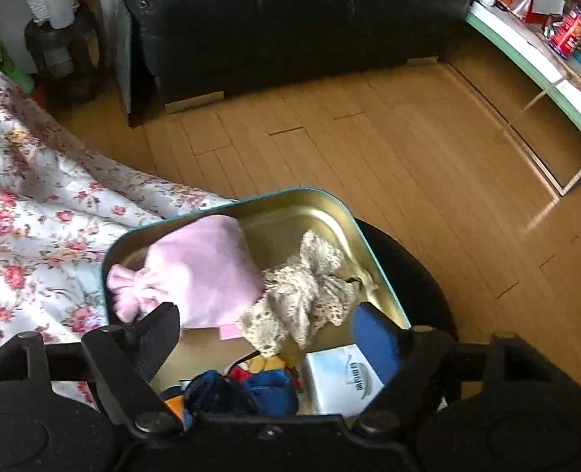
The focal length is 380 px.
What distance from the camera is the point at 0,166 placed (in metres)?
0.300

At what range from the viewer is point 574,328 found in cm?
69.8

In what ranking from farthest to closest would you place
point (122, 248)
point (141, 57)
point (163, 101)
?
point (163, 101), point (141, 57), point (122, 248)

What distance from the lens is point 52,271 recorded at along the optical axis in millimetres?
251

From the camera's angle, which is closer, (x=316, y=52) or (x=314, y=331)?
(x=314, y=331)

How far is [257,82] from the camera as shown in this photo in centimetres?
88.9

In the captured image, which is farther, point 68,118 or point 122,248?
point 68,118

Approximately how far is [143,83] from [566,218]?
115.9 centimetres

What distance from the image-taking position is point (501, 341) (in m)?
0.087

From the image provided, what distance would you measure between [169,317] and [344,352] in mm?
153

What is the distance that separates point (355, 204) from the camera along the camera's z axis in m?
0.796

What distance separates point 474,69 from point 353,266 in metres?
1.203

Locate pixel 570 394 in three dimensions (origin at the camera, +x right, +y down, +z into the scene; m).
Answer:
(0.058, 0.033, 0.058)

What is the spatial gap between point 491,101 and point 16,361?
1.303m

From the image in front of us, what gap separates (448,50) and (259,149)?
2.550ft

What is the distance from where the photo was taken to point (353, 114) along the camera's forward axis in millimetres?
940

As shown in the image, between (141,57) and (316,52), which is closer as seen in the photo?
(141,57)

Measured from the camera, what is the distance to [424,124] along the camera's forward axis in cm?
95.5

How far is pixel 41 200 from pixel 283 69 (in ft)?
2.353

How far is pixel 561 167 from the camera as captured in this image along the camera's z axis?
0.946 metres

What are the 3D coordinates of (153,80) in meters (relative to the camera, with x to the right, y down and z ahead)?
(-0.313, -0.358, 0.788)

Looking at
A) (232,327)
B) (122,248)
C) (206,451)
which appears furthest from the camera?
(122,248)

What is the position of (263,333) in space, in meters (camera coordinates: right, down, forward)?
(-0.016, 0.061, 0.233)
